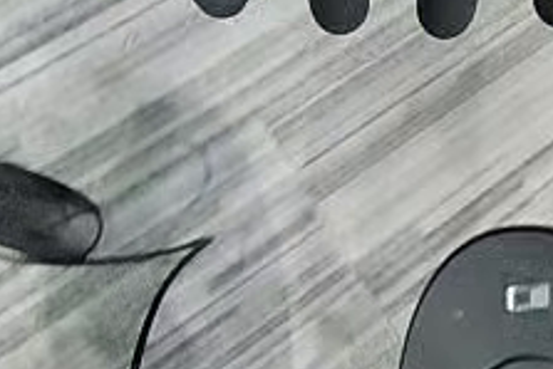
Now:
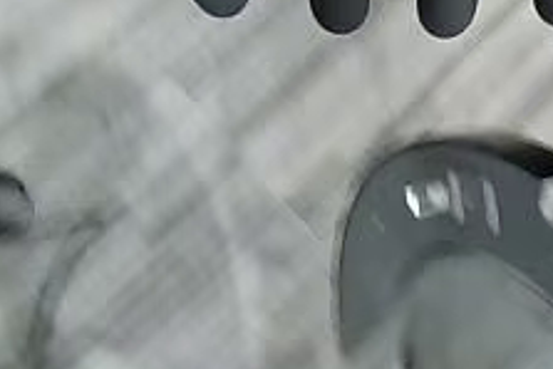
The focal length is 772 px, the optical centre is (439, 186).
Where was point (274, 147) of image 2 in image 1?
[357, 215]
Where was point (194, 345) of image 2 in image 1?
out of view
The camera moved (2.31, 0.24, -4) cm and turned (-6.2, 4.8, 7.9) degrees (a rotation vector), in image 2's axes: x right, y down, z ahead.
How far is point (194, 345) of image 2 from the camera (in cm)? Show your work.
Same point in image 1: out of view, so can't triangulate
Estimated depth ≈ 76.4 cm
